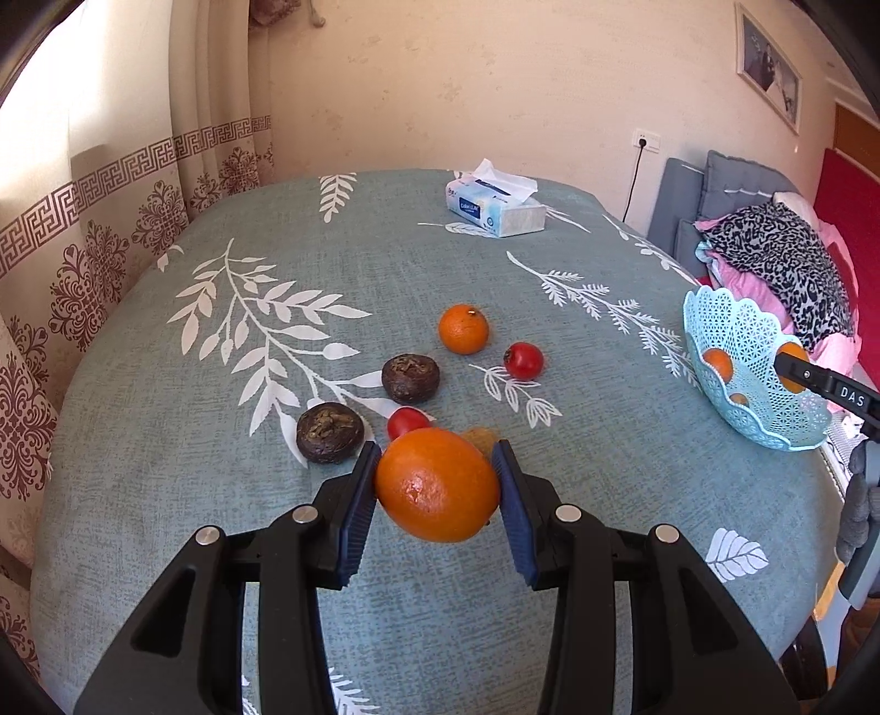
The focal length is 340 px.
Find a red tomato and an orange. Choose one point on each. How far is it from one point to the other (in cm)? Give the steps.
Red tomato: at (523, 361), depth ~ 24.0 cm
Orange: at (435, 482), depth ~ 9.6 cm
Offset across the image ~ 7.4 cm
Depth offset = 24.0 - 9.6 = 14.4 cm
Distance = sqrt(offset across the image**2 + depth offset**2) = sqrt(7.4**2 + 14.4**2) = 16.2 cm
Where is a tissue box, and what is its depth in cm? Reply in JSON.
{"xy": [474, 199], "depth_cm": 42.2}
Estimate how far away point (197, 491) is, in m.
0.161
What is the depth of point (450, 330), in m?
0.253
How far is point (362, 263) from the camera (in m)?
0.351
